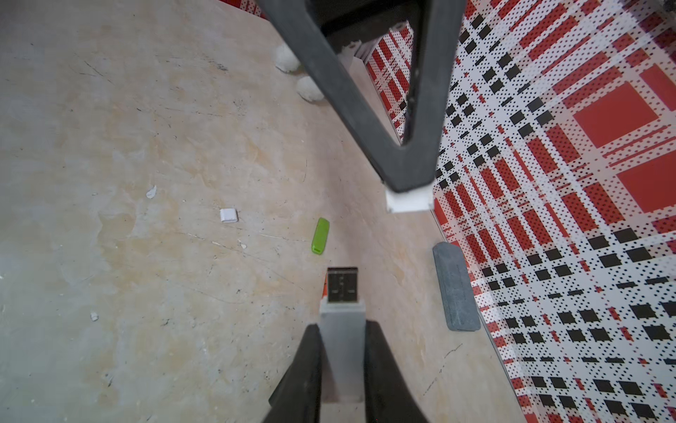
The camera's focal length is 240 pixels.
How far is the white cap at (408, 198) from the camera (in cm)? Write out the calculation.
Actual size ≈ 1.8 cm
Edge pixels: (386, 201), (433, 196)
Size in pixels = √((433 − 386)² + (201 − 196)²) = 47 px
Distance = focal length × actual size / size in pixels = 240 × 1.8 / 47 = 9.2 cm
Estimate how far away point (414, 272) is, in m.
0.471
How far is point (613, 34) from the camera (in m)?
0.373
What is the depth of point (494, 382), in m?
0.463
